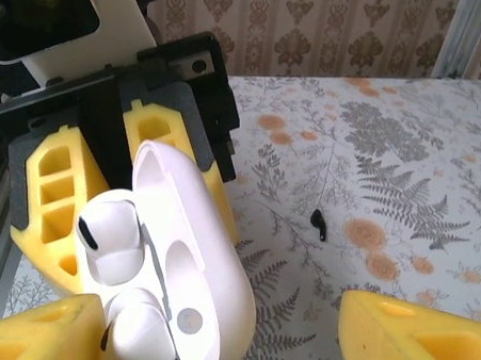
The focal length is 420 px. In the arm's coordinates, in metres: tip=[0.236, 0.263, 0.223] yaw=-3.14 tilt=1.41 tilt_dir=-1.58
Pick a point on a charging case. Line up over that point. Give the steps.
Charging case: pixel (190, 276)
Where the gripper would land: (223, 312)
Error right in the image ≈ -0.008 m
Error up in the image ≈ 0.005 m
Image right, in the arm's axes = (cos(yaw), sin(yaw)) = (cos(-3.14), sin(-3.14)) = (-1.000, -0.002)
Image up, in the arm's axes = (-sin(yaw), cos(yaw)) = (0.002, -1.000)
Move = error right * image right + error up * image up = -0.008 * (-1.000, -0.002) + 0.005 * (0.002, -1.000) = (0.008, -0.005) m
Goal = tip + move = (0.236, 0.263) + (0.008, -0.005) = (0.244, 0.258) m
Length of the move = sqrt(0.008^2 + (-0.005)^2) = 0.009 m
Already lined up (within 0.02 m)? 0.009 < 0.02, so yes
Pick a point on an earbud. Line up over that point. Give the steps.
Earbud: pixel (107, 229)
Where the gripper would land: (223, 312)
Error right in the image ≈ -0.030 m
Error up in the image ≈ 0.018 m
Image right, in the arm's axes = (cos(yaw), sin(yaw)) = (cos(-3.14), sin(-3.14)) = (-1.000, -0.002)
Image up, in the arm's axes = (-sin(yaw), cos(yaw)) = (0.002, -1.000)
Move = error right * image right + error up * image up = -0.030 * (-1.000, -0.002) + 0.018 * (0.002, -1.000) = (0.030, -0.018) m
Goal = tip + move = (0.236, 0.263) + (0.030, -0.018) = (0.266, 0.245) m
Length of the move = sqrt(0.030^2 + (-0.018)^2) = 0.035 m
Already lined up (within 0.02 m)? 0.035 >= 0.02, so no
